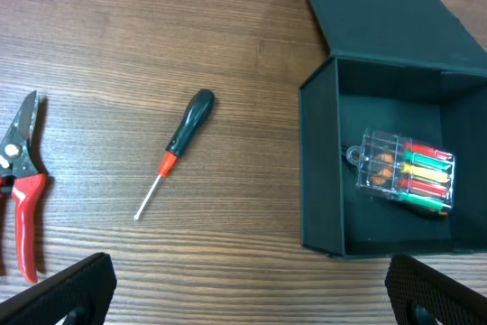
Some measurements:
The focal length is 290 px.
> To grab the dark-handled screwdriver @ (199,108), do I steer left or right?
Pretty sure it's left.
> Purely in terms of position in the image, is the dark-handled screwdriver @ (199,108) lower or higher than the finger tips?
The dark-handled screwdriver @ (199,108) is higher in the image.
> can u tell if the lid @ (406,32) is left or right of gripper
Should be right.
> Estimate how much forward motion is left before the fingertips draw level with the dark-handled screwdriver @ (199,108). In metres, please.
About 0.215 m.
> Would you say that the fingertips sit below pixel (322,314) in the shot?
No.
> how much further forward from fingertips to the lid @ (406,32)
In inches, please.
That'd be 10.6 in.
